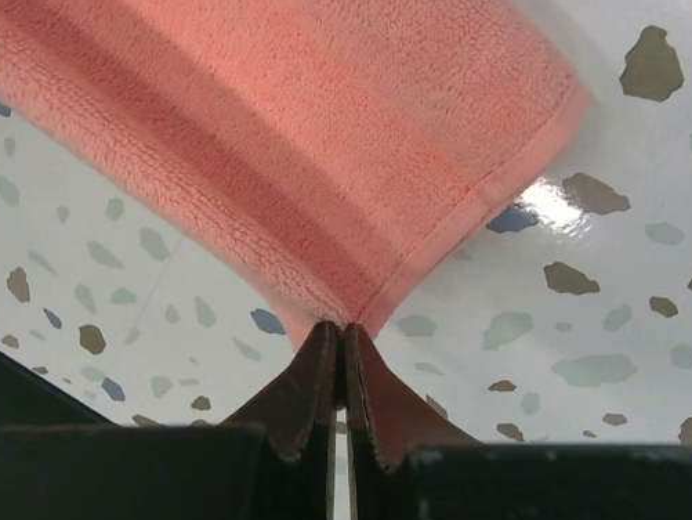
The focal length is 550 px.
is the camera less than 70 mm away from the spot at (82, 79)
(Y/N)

N

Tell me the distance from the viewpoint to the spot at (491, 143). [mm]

148 mm.

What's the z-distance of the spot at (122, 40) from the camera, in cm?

Around 15.6 cm.

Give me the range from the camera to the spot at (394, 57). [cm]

Approximately 15.0 cm.

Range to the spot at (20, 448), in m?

The spot at (20, 448) sits about 0.033 m away.

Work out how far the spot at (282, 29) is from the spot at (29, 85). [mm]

roughly 68 mm

